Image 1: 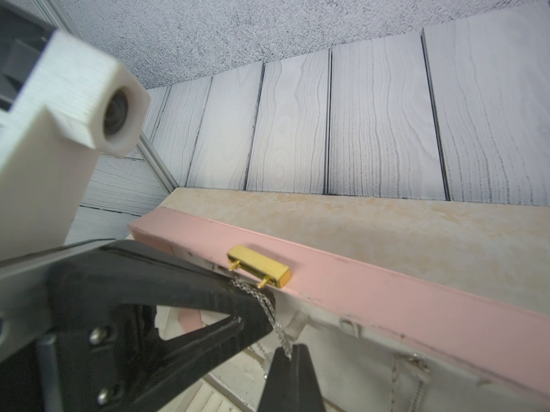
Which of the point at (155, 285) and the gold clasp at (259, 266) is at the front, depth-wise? The point at (155, 285)
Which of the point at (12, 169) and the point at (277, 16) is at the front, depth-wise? The point at (12, 169)
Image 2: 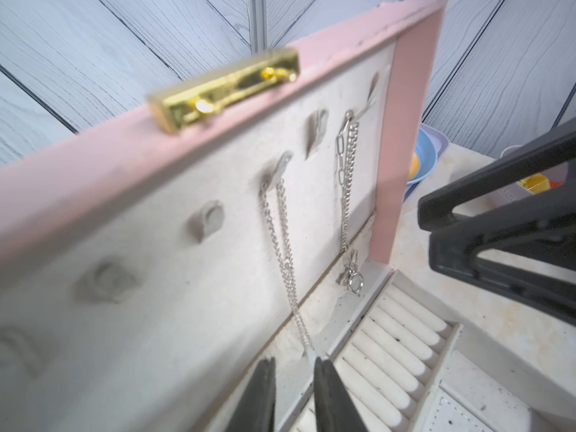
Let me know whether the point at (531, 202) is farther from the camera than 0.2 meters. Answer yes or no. No
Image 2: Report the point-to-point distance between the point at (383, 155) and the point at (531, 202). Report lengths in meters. ~0.105 meters
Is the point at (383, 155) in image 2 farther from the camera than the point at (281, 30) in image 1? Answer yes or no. No
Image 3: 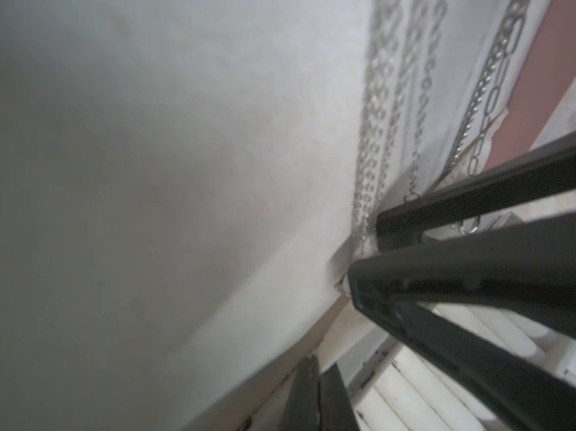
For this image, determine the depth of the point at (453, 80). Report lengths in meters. ~0.081 meters
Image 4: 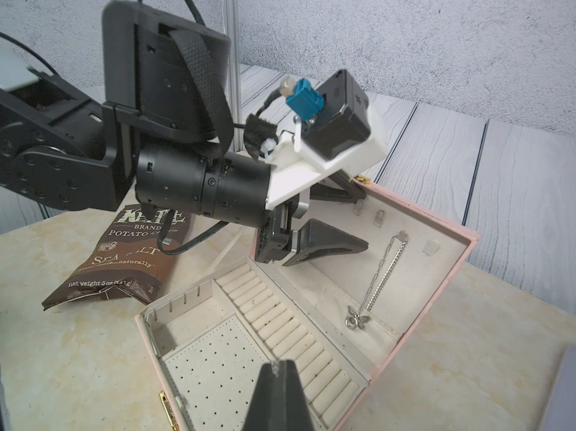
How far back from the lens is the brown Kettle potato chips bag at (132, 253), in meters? ~0.404 meters
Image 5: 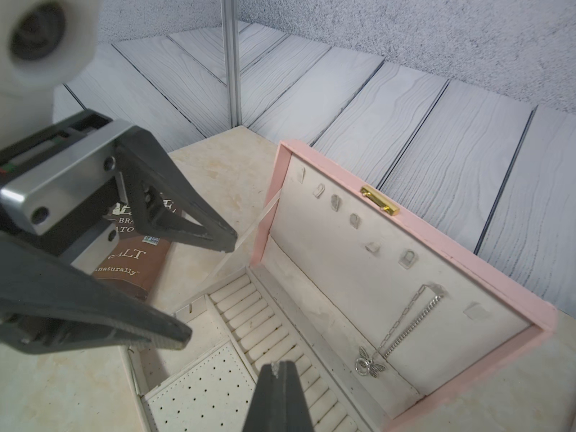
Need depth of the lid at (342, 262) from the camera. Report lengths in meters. ~0.243 meters
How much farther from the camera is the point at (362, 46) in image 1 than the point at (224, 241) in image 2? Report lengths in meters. 0.265 meters
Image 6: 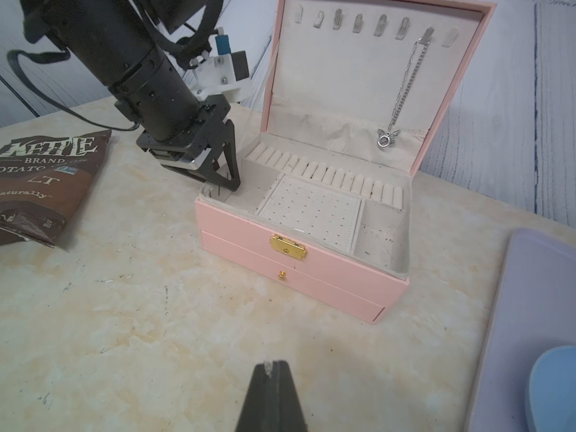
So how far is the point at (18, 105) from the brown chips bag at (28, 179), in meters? ~0.337 meters
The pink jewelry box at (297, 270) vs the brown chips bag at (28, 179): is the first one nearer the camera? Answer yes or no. Yes
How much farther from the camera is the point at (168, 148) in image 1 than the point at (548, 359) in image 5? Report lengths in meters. 0.274 meters
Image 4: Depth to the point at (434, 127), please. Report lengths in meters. ~0.509 meters
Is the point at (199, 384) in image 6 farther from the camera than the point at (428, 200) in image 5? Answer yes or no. No
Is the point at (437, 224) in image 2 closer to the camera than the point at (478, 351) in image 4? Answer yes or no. Yes
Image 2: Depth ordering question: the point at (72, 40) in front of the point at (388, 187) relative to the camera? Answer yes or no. No
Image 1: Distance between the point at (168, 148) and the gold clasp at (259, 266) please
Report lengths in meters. ~0.622 meters
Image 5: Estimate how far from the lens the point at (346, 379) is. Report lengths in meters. ~0.251 meters
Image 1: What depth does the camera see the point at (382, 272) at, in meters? ~0.089 meters
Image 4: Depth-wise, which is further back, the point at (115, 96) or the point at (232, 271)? The point at (232, 271)
